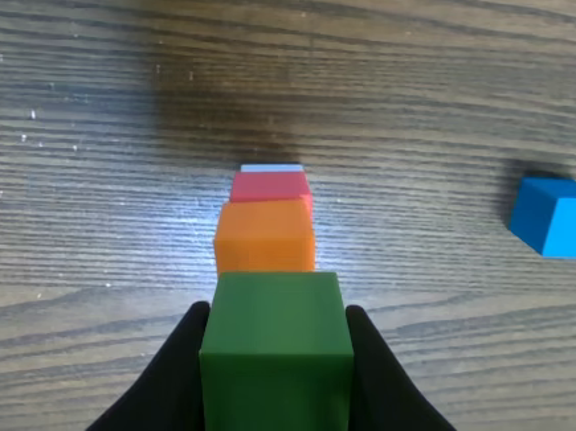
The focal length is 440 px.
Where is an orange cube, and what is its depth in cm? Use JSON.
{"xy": [265, 241], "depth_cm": 11.2}
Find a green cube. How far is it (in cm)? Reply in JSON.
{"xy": [276, 345], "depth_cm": 7.5}
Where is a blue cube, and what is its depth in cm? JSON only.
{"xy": [564, 214], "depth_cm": 16.8}
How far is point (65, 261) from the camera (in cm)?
19.5
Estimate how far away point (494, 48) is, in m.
0.172
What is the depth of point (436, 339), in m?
0.218
